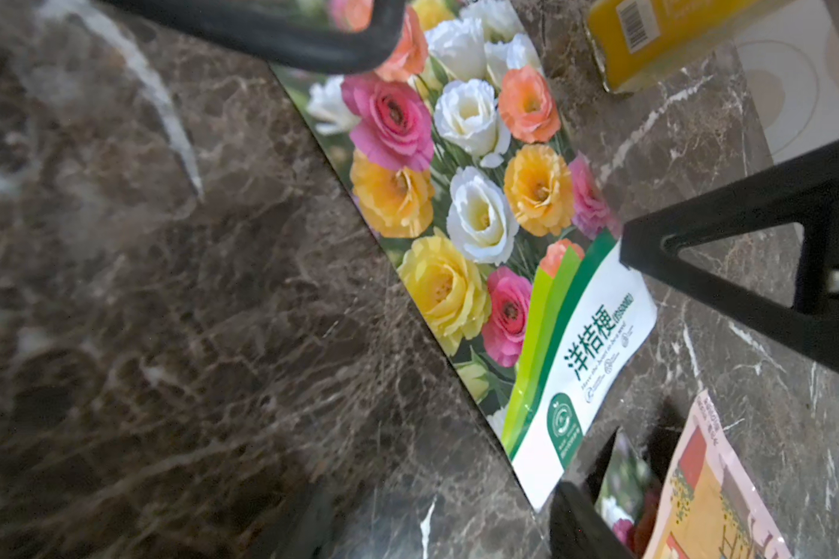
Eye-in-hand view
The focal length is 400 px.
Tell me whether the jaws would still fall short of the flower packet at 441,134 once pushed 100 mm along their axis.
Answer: No.
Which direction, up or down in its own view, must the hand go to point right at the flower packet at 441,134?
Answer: Up, in its own frame.
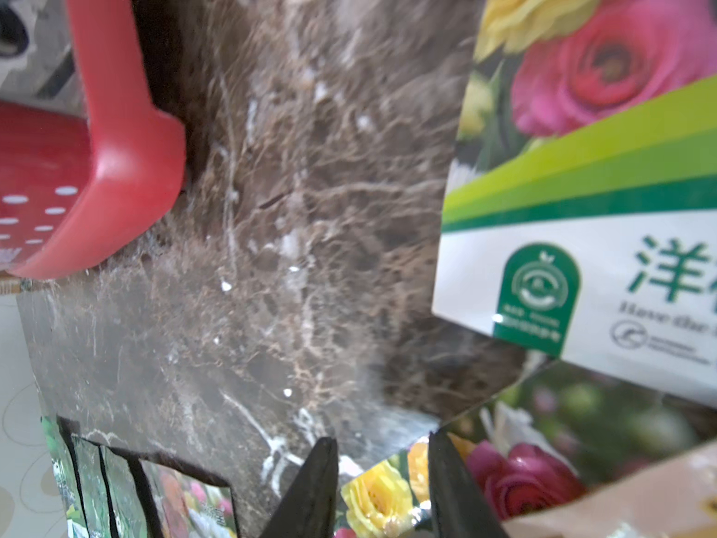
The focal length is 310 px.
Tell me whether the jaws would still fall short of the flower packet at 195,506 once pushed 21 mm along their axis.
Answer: Yes.
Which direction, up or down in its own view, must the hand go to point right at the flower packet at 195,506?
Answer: Down, in its own frame.
